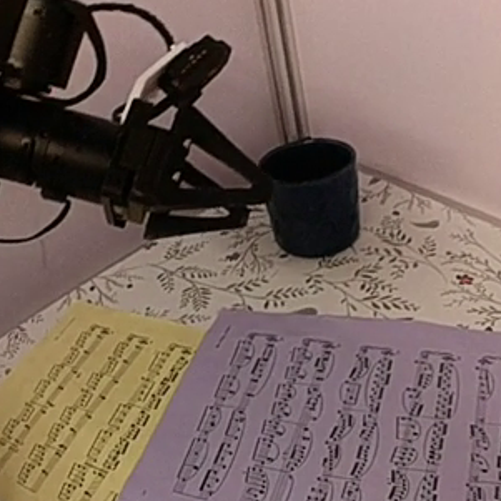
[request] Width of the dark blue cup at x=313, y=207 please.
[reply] 0.08 metres
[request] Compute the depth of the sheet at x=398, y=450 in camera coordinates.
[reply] 0.36 metres
